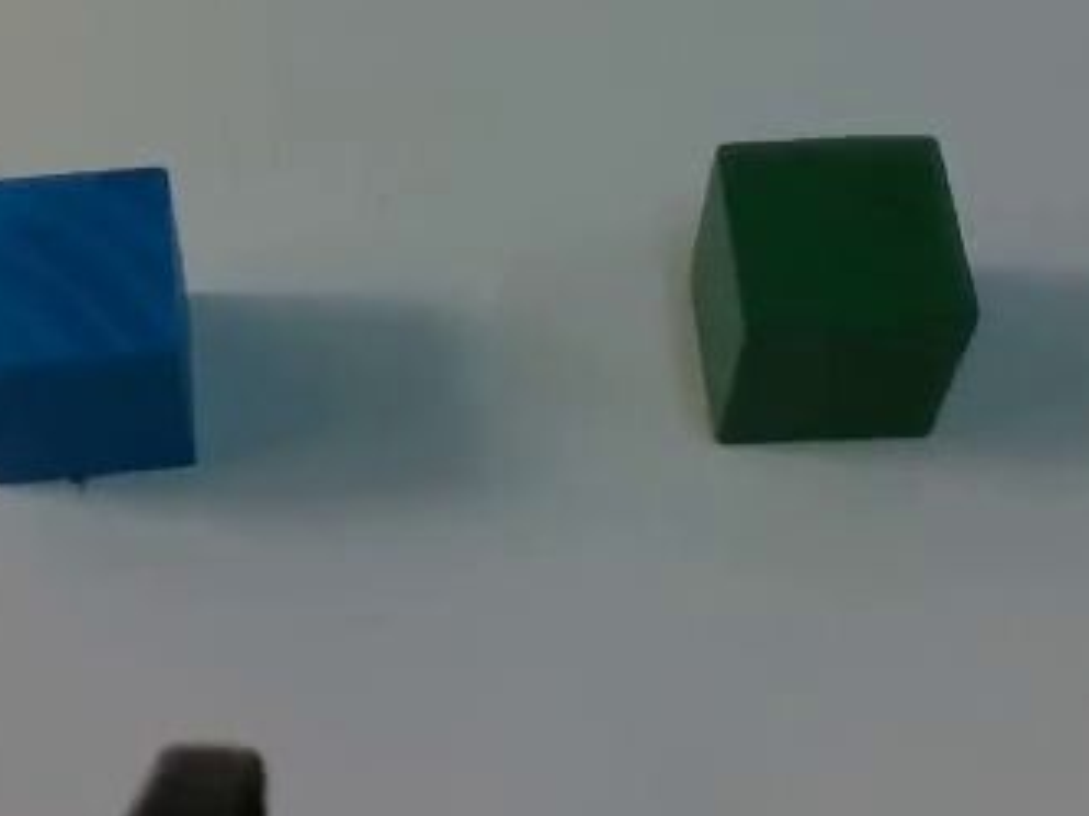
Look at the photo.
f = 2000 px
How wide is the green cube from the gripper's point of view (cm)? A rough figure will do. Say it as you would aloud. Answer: Six centimetres.
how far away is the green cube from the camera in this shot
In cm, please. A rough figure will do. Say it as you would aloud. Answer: Forty-two centimetres.
